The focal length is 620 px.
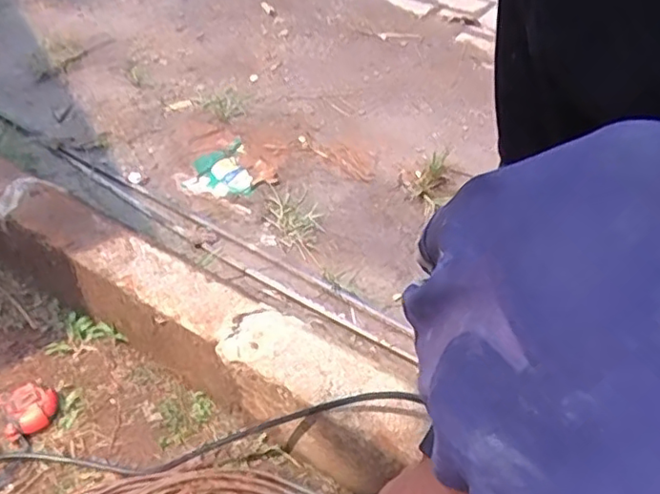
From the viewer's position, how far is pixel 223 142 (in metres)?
1.14

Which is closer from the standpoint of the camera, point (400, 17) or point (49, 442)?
point (49, 442)

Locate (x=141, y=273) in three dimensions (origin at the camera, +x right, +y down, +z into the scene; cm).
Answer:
(-22.9, 3.2, 74.9)

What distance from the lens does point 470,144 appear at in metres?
1.14

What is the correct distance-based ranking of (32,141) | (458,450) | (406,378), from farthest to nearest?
(32,141) → (406,378) → (458,450)

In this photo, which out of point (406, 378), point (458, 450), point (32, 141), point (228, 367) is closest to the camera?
point (458, 450)

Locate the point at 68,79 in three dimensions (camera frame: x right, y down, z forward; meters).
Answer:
(-0.554, -0.354, 1.299)

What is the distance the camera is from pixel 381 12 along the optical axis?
1580mm

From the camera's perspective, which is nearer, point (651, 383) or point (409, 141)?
point (651, 383)

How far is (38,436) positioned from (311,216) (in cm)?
48.7

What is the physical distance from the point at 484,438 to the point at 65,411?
69.5cm

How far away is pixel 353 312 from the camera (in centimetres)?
85.2

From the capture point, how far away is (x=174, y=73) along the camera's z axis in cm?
131.8

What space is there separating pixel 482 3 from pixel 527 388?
5.353ft

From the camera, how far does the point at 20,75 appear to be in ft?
4.30

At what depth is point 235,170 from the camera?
1077mm

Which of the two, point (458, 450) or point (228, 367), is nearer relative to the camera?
point (458, 450)

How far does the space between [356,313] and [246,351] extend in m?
0.22

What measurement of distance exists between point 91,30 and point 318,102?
626 millimetres

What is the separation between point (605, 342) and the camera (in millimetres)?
152

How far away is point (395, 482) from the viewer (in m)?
0.49

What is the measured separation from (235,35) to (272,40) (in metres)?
0.09

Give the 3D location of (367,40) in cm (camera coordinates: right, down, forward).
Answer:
(8.8, -48.5, 144.4)
